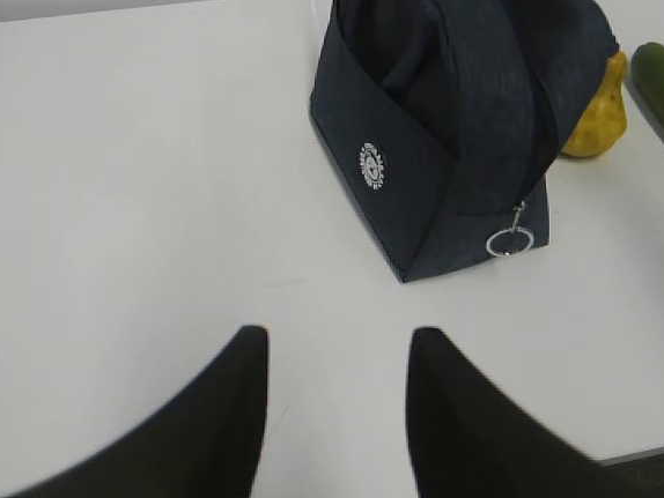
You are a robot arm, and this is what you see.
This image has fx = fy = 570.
Prompt: The pear at column 599, row 117 or the bag at column 455, row 105 — which is the hand nearer to?
Response: the bag

